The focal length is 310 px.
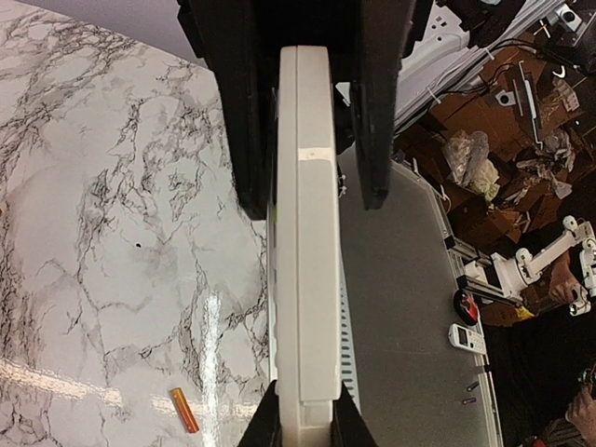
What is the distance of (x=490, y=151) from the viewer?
7.840 feet

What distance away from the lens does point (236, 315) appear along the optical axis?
1.043ft

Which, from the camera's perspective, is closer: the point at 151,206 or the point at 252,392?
the point at 252,392

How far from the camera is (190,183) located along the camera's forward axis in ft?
1.197

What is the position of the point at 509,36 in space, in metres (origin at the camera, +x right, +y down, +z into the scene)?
(0.417, -0.391, 0.458)

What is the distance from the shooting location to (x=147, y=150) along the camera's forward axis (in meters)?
0.348

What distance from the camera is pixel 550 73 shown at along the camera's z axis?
1844mm

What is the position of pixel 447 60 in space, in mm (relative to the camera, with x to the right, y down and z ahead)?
(299, -352, 544)

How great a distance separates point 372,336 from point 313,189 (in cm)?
39.2

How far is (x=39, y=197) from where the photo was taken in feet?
0.775

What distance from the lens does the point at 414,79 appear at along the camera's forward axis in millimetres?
591

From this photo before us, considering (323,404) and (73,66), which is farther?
(73,66)

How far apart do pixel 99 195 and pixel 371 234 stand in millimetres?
424

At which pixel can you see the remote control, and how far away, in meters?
(305, 279), 0.073 meters

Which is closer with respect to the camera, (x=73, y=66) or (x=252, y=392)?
(x=252, y=392)

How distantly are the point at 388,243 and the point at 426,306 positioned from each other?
0.138 metres

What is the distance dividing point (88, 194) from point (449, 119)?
2.268 m

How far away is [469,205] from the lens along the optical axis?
8.973 ft
